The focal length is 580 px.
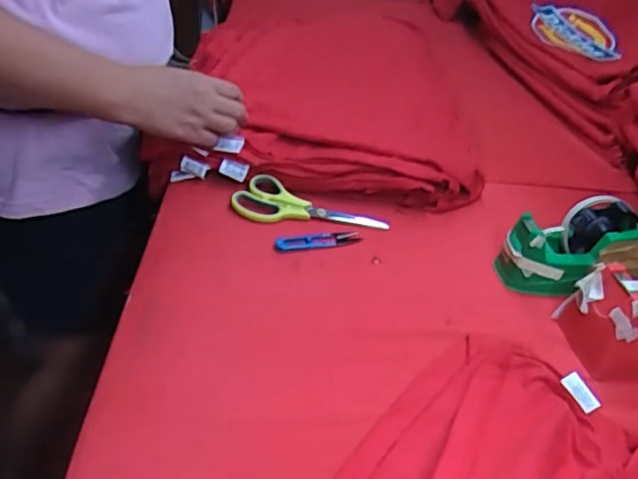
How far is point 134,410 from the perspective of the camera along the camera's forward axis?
473mm

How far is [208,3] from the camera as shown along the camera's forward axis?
4.231 ft

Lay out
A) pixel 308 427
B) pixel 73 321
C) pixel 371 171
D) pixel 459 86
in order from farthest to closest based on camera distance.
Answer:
pixel 459 86, pixel 73 321, pixel 371 171, pixel 308 427

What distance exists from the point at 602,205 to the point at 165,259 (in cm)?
47.3

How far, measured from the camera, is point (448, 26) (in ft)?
4.290

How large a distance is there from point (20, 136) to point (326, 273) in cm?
39.3

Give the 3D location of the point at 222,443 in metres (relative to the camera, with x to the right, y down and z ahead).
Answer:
(-0.076, 0.161, 0.459)

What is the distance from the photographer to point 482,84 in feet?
3.463

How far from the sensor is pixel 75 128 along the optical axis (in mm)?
721

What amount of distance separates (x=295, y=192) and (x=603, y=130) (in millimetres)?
510

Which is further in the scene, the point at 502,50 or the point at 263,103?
the point at 502,50

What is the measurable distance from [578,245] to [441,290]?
0.161 metres

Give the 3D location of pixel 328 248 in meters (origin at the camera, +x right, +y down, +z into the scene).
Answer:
(0.011, 0.010, 0.670)

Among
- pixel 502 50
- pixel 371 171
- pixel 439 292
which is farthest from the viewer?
pixel 502 50

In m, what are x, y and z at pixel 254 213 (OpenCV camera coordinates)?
(-0.077, -0.031, 0.696)

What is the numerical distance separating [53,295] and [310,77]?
1.583 feet

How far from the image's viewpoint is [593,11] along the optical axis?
1140 mm

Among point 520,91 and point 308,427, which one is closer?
point 308,427

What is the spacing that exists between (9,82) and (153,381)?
334 mm

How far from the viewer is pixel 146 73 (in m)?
0.654

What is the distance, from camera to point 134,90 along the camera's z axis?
24.49 inches

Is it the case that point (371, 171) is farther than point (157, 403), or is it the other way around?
point (371, 171)

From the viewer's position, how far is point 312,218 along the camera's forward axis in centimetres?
70.5
